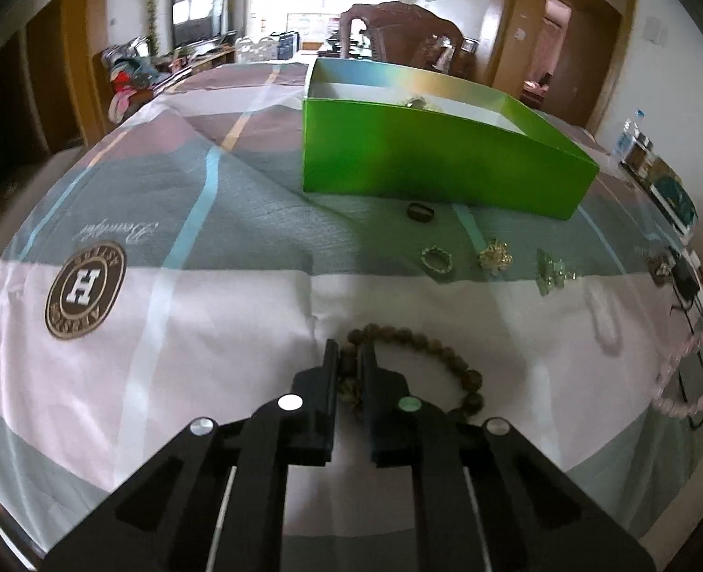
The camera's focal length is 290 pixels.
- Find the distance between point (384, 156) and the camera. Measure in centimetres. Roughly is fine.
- 18 cm.
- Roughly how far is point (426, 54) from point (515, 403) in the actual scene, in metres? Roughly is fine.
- The distance is about 1.10 m.
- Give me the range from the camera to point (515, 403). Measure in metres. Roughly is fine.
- Point (515, 403) sits about 0.12 m away.
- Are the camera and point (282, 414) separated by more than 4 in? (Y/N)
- N
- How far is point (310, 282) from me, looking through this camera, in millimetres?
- About 155 mm from the camera.
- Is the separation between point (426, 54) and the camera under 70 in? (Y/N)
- Y
